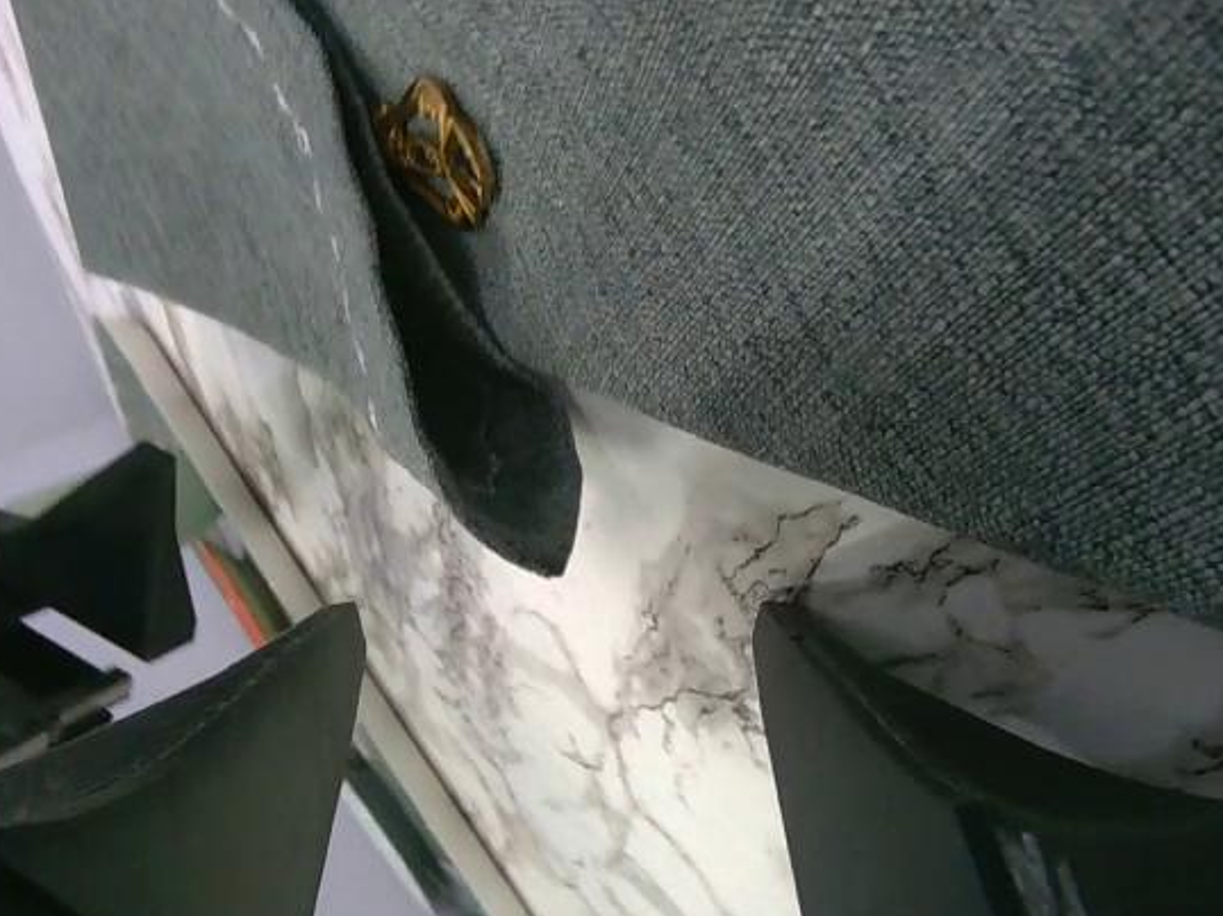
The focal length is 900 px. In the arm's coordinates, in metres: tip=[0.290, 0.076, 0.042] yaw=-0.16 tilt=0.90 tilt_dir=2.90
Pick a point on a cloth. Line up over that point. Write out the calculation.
Cloth: pixel (942, 237)
Going straight down, the gripper lands at: (685, 543)
Error right in the image ≈ 0.034 m
Error up in the image ≈ 0.077 m
Image right, in the arm's axes = (cos(yaw), sin(yaw)) = (cos(-0.16), sin(-0.16)) = (0.987, -0.159)
Image up, in the arm's axes = (-sin(yaw), cos(yaw)) = (0.159, 0.987)
Move = error right × image right + error up × image up = 0.034 × (0.987, -0.159) + 0.077 × (0.159, 0.987) = (0.046, 0.071) m
New position = tip + move = (0.290, 0.076) + (0.046, 0.071) = (0.336, 0.147) m
Distance to move = √(0.046² + 0.071²) = 0.085 m
Lined up before moving (within 0.02 m)? 0.085 ≥ 0.02, so no
